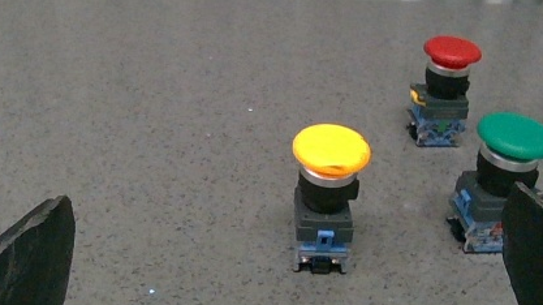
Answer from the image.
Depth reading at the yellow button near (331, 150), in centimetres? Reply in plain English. The camera is 25.6 cm from the yellow button near (331, 150).
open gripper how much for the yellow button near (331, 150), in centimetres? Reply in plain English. 3.8 cm, roughly.
